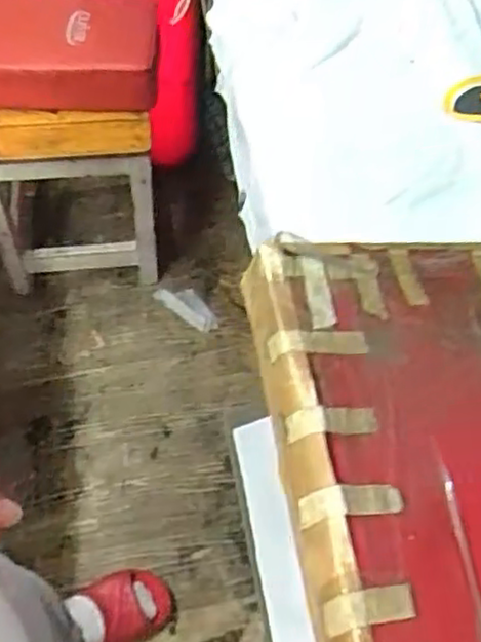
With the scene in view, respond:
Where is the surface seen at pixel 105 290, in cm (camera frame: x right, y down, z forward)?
(-29.6, -6.9, 155.2)

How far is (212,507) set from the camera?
1.365 meters

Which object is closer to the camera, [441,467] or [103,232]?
[441,467]

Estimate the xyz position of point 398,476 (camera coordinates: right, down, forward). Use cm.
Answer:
(6.7, 6.5, 31.9)

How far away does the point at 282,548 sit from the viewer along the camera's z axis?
0.483m

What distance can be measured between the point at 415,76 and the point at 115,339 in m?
0.901

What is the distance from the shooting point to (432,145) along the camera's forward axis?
758 mm

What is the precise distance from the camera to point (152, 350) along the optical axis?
149.7 centimetres

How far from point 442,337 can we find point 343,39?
58.3 cm

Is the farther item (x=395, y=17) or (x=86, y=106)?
(x=86, y=106)

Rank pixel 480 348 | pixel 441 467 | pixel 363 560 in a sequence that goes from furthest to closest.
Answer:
pixel 480 348 > pixel 441 467 > pixel 363 560

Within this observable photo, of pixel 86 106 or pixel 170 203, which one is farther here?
pixel 170 203

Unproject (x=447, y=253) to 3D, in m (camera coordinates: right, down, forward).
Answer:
(0.114, -0.038, 0.392)

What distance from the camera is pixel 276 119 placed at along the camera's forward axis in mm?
837

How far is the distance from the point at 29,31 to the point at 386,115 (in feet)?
2.192

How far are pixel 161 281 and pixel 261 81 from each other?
2.533 ft

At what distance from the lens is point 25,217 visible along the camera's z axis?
1.622m

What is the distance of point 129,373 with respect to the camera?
147.5cm

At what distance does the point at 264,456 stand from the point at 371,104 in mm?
473

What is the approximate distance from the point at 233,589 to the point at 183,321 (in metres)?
0.523

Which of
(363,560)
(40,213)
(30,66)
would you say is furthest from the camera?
(40,213)

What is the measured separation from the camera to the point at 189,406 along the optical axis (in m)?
1.447

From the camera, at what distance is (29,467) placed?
4.570 feet
